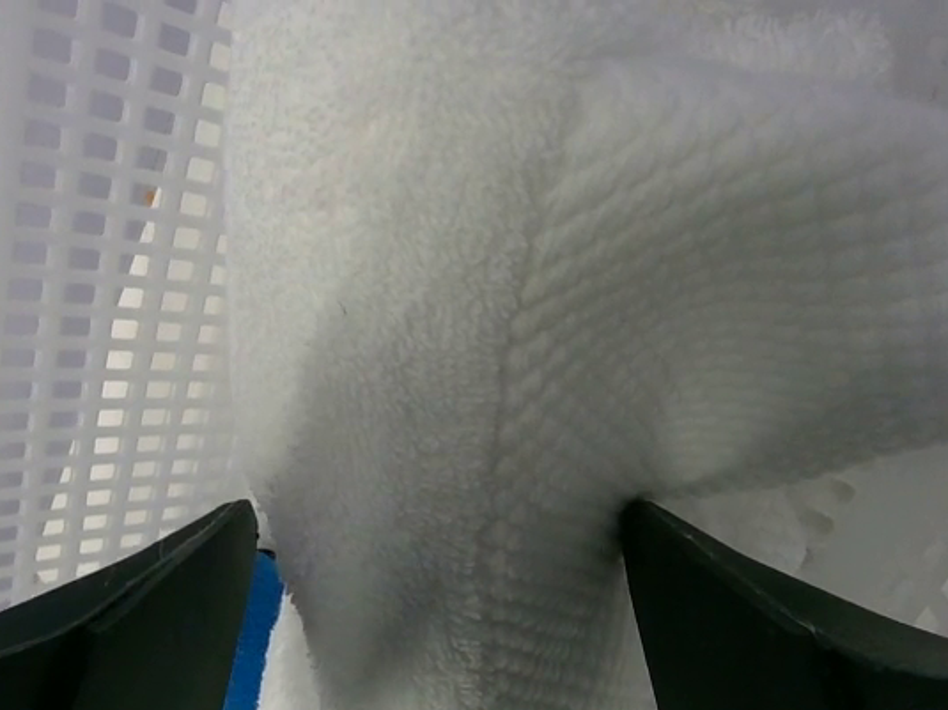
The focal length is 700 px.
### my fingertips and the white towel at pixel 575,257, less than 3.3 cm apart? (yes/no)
no

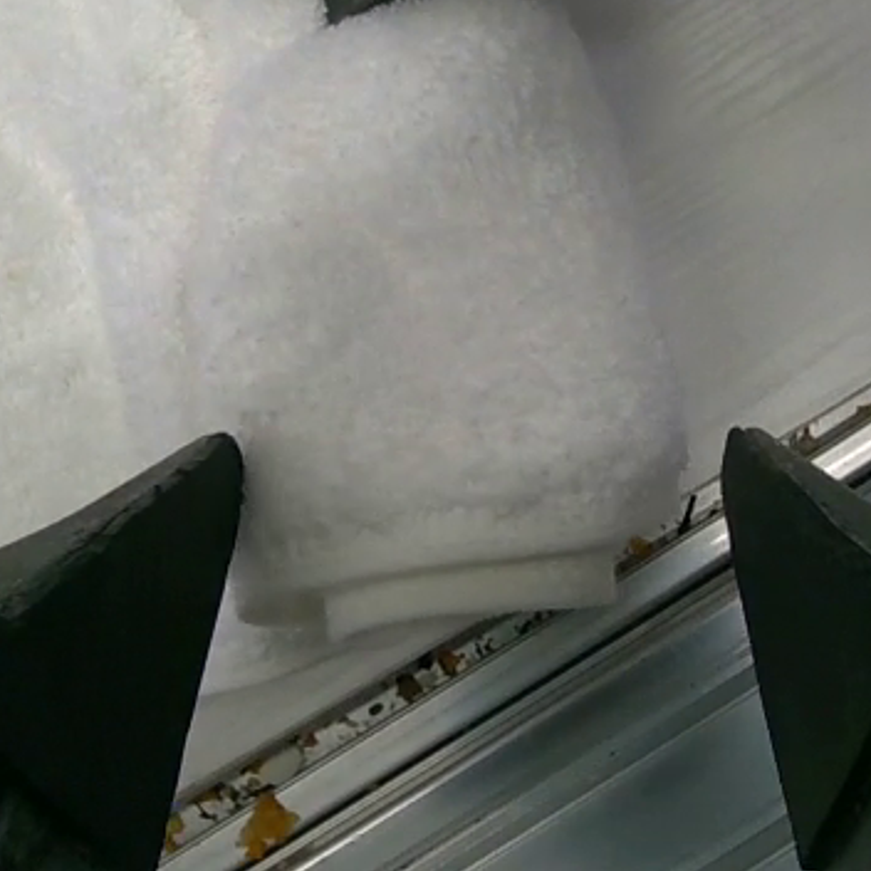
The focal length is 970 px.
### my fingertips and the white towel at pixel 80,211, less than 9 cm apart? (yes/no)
no

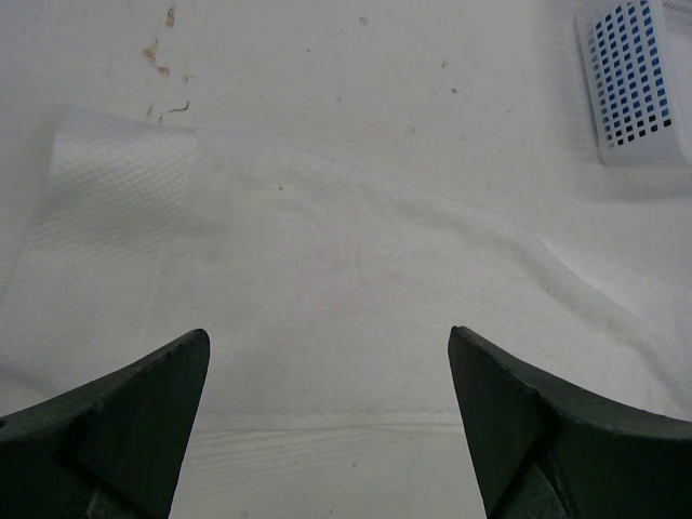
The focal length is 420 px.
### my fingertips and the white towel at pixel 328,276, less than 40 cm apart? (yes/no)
yes

